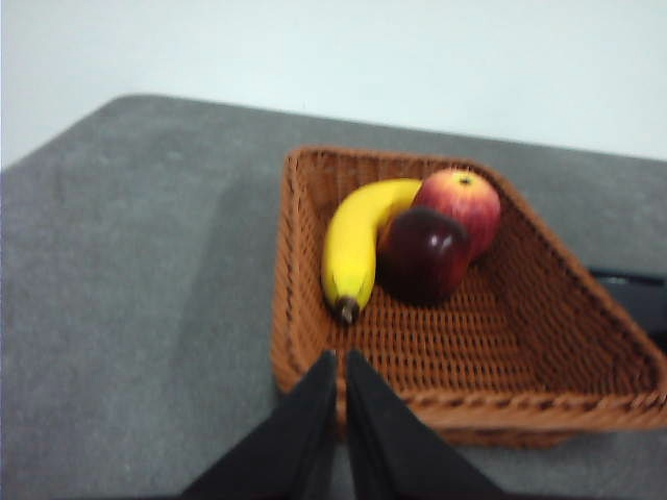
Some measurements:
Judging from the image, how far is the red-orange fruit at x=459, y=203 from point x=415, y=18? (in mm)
Approx. 407 mm
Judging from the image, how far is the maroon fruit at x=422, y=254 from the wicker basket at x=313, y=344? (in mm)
Approx. 101 mm
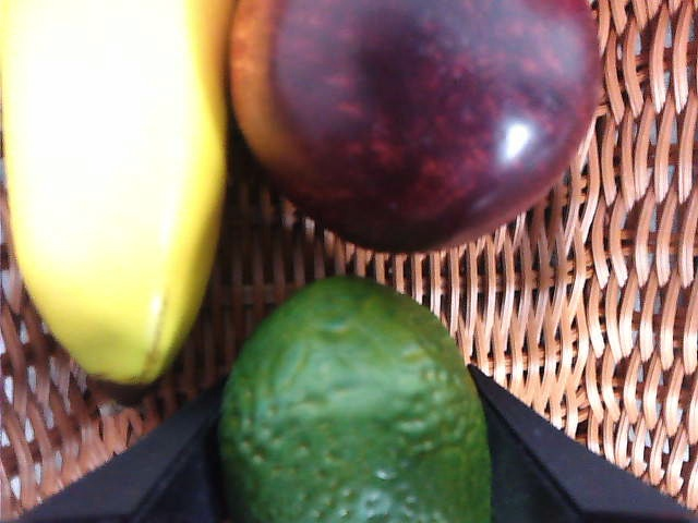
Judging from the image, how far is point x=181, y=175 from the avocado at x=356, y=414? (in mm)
Approx. 53 mm
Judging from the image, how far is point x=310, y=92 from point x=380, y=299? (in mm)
Approx. 40 mm
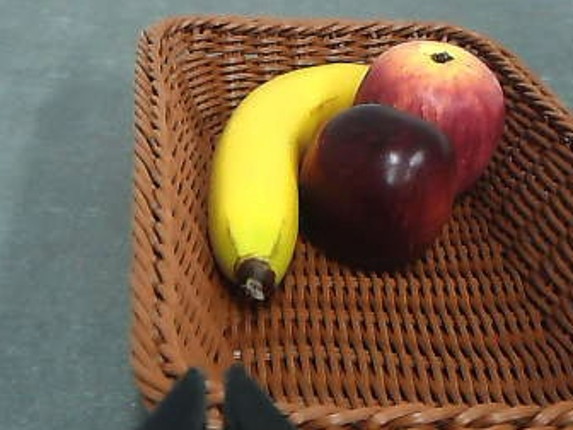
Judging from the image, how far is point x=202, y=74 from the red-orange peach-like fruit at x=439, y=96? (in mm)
Approx. 137 mm
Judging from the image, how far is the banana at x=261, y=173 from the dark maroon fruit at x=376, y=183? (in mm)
Approx. 45 mm
